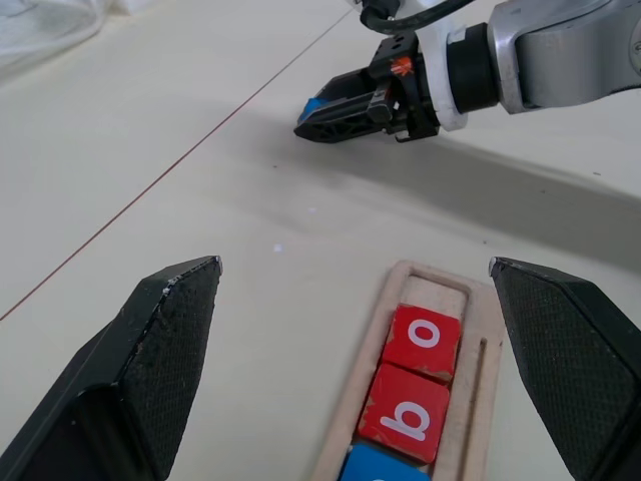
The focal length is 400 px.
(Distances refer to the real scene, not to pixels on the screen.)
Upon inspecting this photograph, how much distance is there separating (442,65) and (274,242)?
132 millimetres

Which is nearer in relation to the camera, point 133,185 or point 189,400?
point 189,400

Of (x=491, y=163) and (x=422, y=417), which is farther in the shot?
(x=491, y=163)

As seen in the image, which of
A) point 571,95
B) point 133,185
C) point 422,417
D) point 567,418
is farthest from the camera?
point 133,185

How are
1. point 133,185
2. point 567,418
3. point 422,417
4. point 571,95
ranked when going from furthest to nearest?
point 133,185 → point 571,95 → point 422,417 → point 567,418

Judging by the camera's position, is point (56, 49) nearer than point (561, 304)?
No

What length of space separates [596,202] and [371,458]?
0.20m

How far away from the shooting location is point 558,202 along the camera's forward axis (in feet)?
0.78

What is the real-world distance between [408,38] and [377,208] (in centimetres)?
10.0

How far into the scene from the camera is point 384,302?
0.20 m

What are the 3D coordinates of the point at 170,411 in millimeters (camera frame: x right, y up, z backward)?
(-27, -31, -71)

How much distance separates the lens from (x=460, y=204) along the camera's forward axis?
0.794ft

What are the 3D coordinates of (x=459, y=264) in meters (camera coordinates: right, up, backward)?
(0.076, -0.012, -0.216)

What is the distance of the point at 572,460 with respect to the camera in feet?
0.23

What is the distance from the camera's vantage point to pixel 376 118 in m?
0.23

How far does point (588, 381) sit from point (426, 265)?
147mm

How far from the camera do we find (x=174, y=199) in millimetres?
246

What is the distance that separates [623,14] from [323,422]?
0.721 feet

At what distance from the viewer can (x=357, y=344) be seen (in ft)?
0.62

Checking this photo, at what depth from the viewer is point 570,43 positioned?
0.18 metres

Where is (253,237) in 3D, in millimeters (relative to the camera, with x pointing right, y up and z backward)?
(-39, 2, -230)

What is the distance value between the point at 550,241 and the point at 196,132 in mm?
236

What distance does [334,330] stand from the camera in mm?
194
